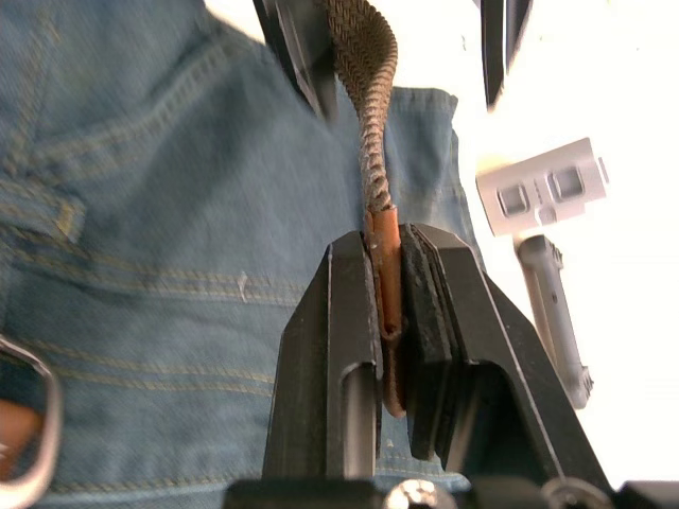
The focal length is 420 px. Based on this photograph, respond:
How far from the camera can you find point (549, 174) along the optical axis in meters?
0.44

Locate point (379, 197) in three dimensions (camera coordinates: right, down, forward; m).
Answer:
(0.007, -0.010, 0.079)

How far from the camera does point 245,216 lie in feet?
0.66

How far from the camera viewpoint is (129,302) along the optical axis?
0.15m

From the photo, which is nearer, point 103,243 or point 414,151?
point 103,243

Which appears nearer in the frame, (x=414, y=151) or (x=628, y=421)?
(x=414, y=151)

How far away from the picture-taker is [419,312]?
2.54 inches

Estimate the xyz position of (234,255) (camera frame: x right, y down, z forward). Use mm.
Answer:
(-48, 2, 188)

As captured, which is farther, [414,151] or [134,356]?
[414,151]

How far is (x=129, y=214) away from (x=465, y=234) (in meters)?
0.33

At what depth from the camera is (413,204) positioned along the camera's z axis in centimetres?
31.5

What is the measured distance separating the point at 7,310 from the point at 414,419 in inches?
4.97

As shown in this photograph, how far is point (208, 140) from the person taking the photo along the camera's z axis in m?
0.20

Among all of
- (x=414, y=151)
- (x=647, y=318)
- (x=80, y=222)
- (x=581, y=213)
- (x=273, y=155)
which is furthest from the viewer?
(x=647, y=318)

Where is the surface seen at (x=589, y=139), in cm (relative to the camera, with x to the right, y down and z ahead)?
(25.1, -11.2, 41.5)

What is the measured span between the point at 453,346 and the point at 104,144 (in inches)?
5.97

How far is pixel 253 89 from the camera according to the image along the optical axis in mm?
233

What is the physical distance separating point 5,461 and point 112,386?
0.03 meters

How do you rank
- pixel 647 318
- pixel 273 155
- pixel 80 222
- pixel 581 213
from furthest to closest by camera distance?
pixel 647 318 → pixel 581 213 → pixel 273 155 → pixel 80 222

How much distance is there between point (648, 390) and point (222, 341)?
0.56 meters

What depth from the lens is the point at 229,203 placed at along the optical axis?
0.642 feet

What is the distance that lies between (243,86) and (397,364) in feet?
0.67

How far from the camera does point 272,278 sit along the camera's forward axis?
0.20 m
